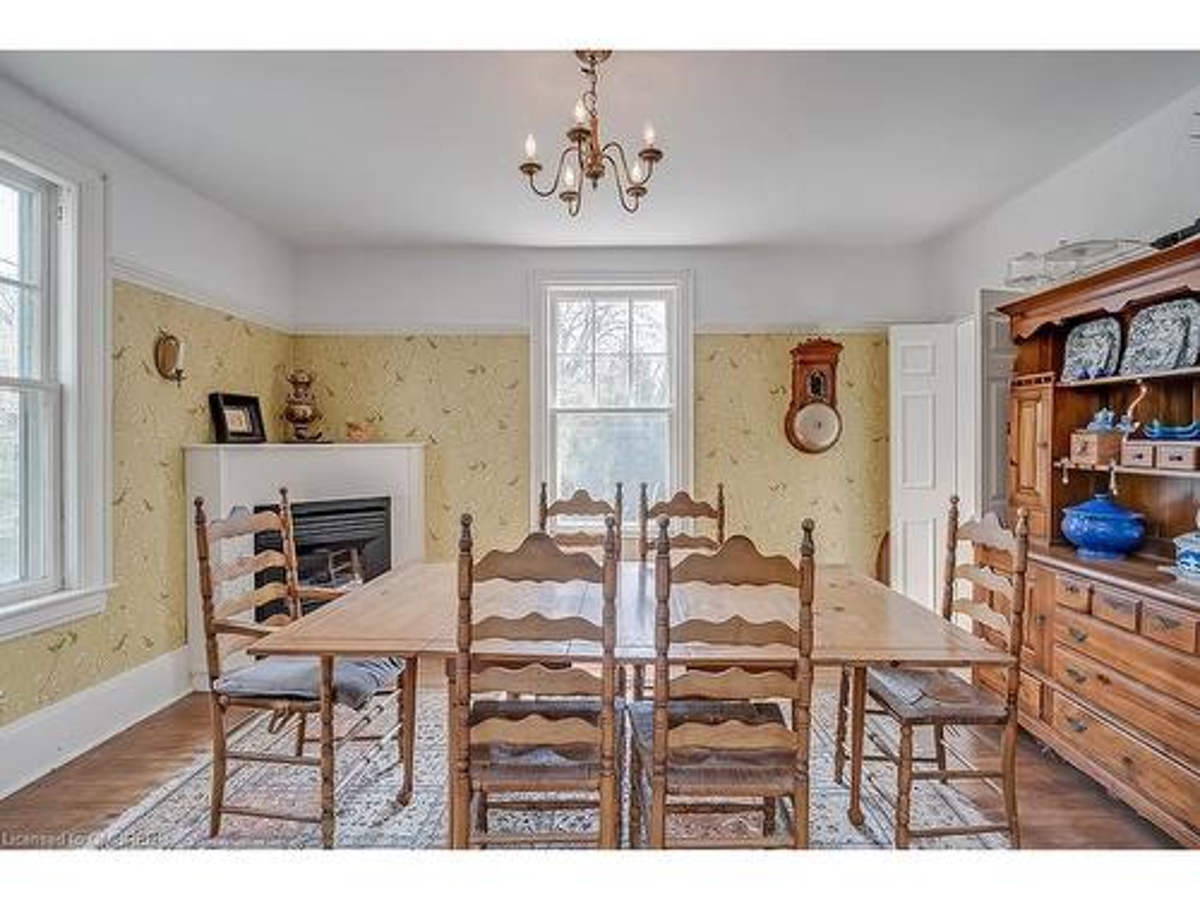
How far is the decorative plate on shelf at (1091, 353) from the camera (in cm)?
296.5
